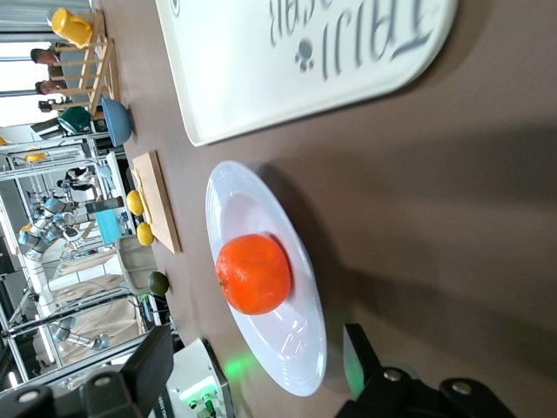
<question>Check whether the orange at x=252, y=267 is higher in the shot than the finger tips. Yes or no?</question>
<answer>yes</answer>
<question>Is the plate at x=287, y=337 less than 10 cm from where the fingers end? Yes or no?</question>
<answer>no</answer>
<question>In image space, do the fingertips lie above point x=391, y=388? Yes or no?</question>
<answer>yes</answer>
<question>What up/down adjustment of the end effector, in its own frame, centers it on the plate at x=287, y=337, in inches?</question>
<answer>3.2 down</answer>
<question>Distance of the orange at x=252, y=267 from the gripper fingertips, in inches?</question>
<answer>4.9</answer>
